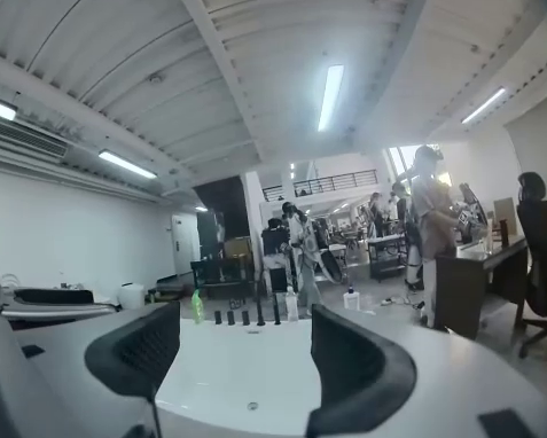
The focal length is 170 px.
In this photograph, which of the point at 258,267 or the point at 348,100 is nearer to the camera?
the point at 348,100

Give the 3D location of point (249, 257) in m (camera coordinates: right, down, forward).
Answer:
(-0.502, 0.821, 3.599)

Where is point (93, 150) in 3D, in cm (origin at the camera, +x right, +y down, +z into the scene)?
(-267.4, -106.2, 168.0)

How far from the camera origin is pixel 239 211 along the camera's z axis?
4623 mm

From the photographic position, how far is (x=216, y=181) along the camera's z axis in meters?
4.264

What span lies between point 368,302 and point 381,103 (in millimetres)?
2994

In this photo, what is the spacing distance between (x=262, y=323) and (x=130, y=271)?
3820 mm

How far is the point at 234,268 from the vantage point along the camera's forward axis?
337.3 cm

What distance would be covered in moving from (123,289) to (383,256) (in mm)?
5441

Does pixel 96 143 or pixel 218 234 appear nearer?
pixel 96 143

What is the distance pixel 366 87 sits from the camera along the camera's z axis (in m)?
2.062

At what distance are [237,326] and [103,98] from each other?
271.9 cm

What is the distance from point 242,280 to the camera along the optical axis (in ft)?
10.860

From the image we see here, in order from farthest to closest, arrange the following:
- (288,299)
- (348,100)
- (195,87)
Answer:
(348,100), (195,87), (288,299)

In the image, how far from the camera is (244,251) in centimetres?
357.3

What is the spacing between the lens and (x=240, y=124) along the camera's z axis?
8.244 feet

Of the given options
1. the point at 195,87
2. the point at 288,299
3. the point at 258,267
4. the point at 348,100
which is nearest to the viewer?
the point at 288,299

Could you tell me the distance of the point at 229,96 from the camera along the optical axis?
75.31 inches

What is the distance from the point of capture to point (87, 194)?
2200mm

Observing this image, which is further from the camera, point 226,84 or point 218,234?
point 218,234

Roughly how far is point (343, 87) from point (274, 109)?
1.042 meters

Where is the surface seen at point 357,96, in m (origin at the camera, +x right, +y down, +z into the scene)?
(1.331, -1.843, 2.250)

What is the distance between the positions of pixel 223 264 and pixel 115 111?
311.6cm
